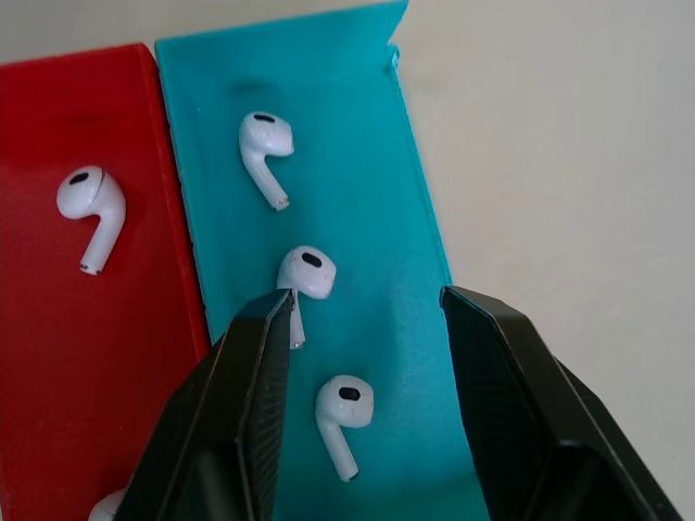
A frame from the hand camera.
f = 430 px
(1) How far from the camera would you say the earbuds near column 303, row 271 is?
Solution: I'd estimate 5.4 in.
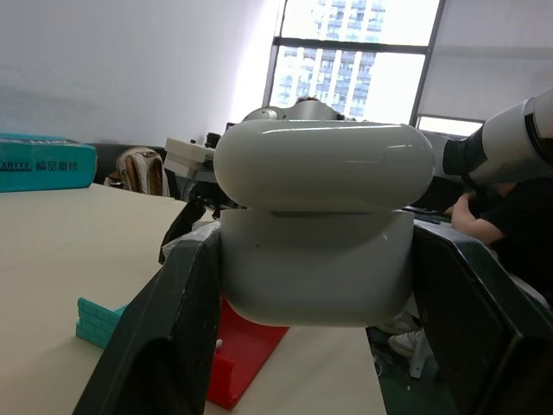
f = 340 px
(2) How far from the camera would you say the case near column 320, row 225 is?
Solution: I'd estimate 3.3 in.
